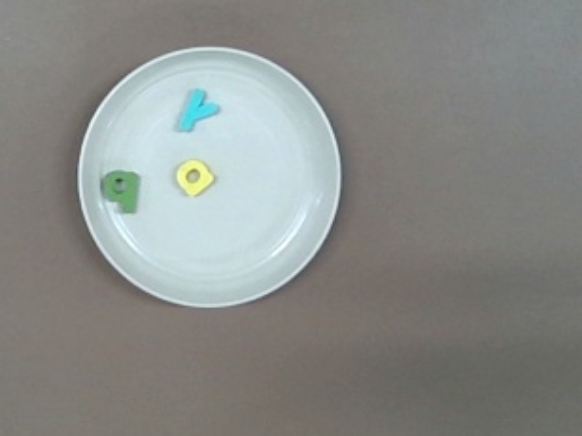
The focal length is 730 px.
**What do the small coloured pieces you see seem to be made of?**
Plastic or foam, perhaps

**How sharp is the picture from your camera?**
It's a little soft and grainy, but the main objects are still clear.

**what is distance between the beige plate near (259, 233) and the point at (456, 80)**
Approx. 194 mm

**How far from the camera would you say the beige plate near (259, 233) is?**
Approx. 580 mm

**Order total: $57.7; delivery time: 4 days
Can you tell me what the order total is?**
The order total is $57.7.

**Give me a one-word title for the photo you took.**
Letters

**How far is the point at (528, 301) from where the picture was taken?**
Approx. 626 mm

